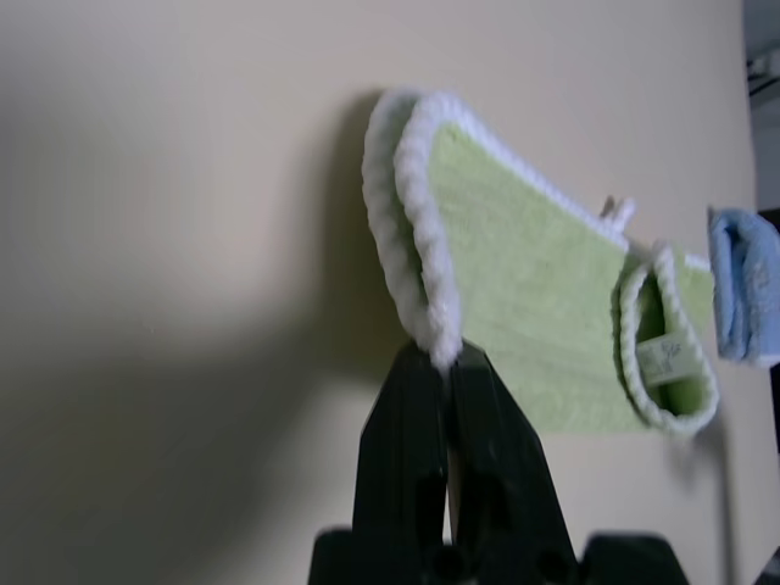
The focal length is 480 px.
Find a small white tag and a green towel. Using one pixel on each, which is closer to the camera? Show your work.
Small white tag: at (664, 358), depth ≈ 29.6 cm
Green towel: at (494, 261), depth ≈ 19.2 cm
Depths: 19.2 < 29.6
Closer: green towel
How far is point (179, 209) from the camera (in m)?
0.14
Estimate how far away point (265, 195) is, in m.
0.16
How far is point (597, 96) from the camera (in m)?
0.35
